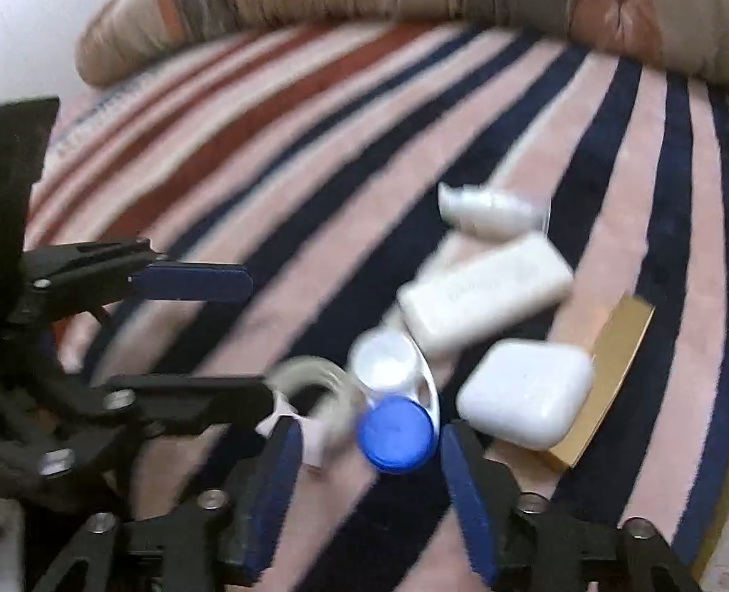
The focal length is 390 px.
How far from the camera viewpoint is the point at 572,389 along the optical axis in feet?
0.385

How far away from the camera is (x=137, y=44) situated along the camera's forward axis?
0.586m

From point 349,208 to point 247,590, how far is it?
0.695 feet

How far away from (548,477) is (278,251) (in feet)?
0.605

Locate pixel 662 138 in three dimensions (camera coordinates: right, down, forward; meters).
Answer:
(0.256, -0.145, 0.241)

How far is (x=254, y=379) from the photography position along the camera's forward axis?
0.116 m

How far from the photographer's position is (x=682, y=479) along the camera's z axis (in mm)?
110

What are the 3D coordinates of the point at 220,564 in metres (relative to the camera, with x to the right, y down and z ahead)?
(-0.028, 0.050, 0.057)

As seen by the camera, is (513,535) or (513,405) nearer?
(513,535)

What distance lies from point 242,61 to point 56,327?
17.66 inches

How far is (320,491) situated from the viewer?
14.3cm

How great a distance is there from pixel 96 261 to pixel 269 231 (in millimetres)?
109

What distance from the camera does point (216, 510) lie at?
0.220 ft

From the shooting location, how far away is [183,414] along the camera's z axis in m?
0.100

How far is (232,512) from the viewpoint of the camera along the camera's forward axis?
7.0 cm

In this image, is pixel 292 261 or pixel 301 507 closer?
pixel 301 507

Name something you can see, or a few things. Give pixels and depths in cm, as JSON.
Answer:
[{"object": "white charger case", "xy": [525, 395], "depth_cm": 12.4}]

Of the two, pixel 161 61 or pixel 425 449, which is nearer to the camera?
pixel 425 449
